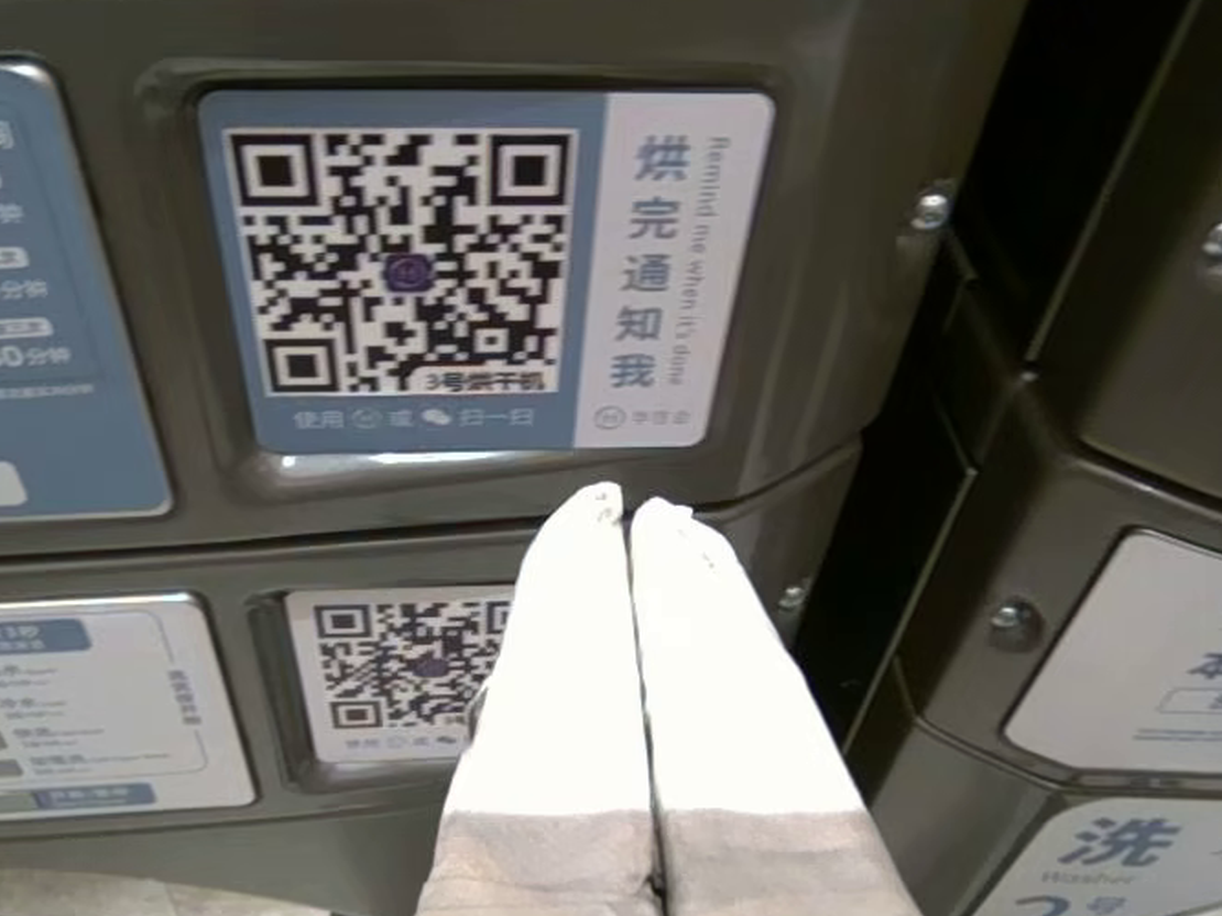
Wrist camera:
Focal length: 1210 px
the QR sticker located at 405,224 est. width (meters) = 0.061
